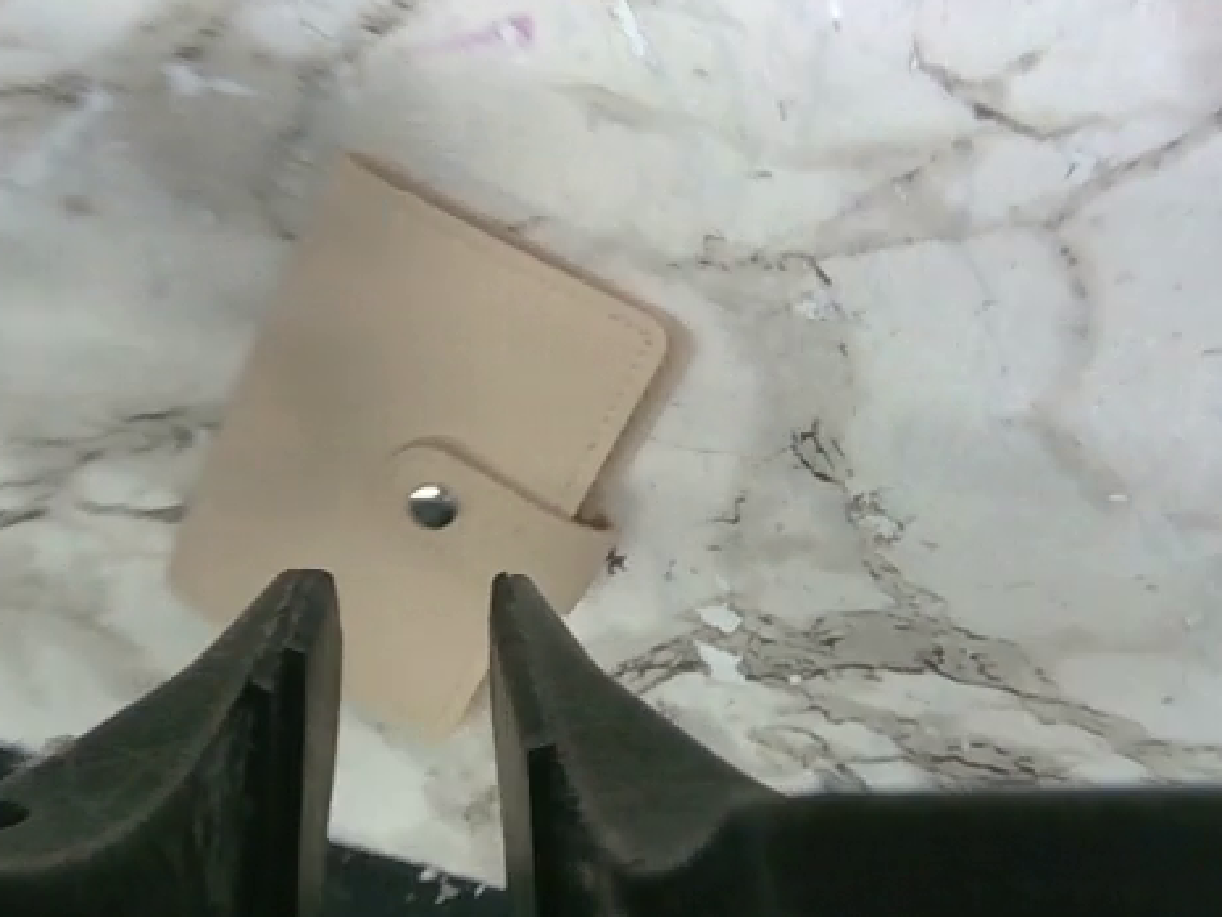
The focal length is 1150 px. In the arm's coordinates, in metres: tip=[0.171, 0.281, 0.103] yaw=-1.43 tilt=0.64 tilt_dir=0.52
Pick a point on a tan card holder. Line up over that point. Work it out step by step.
Tan card holder: pixel (449, 383)
Going straight down, the gripper lands at: (550, 422)
Error right in the picture ≈ -0.021 m
Error up in the picture ≈ 0.007 m
Picture right, in the arm's axes = (cos(yaw), sin(yaw)) = (cos(-1.43), sin(-1.43)) = (0.140, -0.990)
Picture up, in the arm's axes = (-sin(yaw), cos(yaw)) = (0.990, 0.140)
Move = error right * picture right + error up * picture up = -0.021 * (0.140, -0.990) + 0.007 * (0.990, 0.140) = (0.004, 0.022) m
Goal = tip + move = (0.171, 0.281) + (0.004, 0.022) = (0.175, 0.303) m
Distance to move = sqrt(0.004^2 + 0.022^2) = 0.022 m
Lined up before the move (within 0.02 m)? 0.022 >= 0.02, so no
